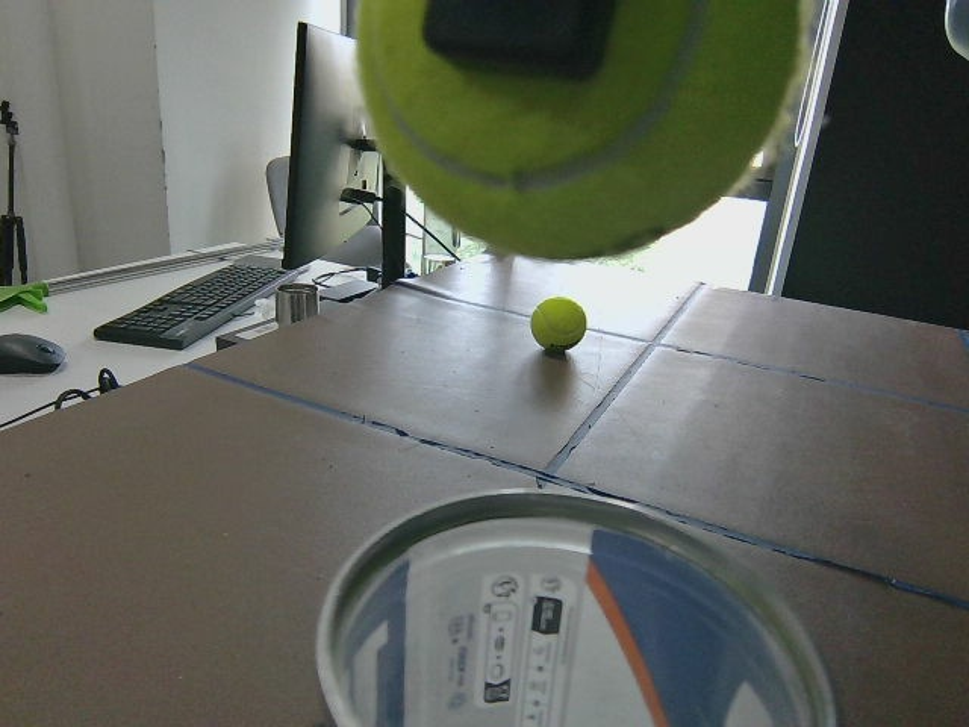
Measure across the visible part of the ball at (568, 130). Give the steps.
True size ≈ 6.8 cm
Opposite edges: (373, 130), (774, 130)
Size in the image = 774 - 373 = 401 px
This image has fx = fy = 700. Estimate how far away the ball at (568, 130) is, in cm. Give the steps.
Distance from the camera = focal length · true size / size in the image = 700 · 6.8 / 401 = 11.9 cm
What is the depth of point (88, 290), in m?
1.248
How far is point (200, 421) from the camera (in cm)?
61.2
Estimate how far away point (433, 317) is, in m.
0.943
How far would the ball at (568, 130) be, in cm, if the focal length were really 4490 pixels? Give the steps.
Distance from the camera = focal length · true size / size in the image = 4490 · 6.8 / 401 = 76.1 cm
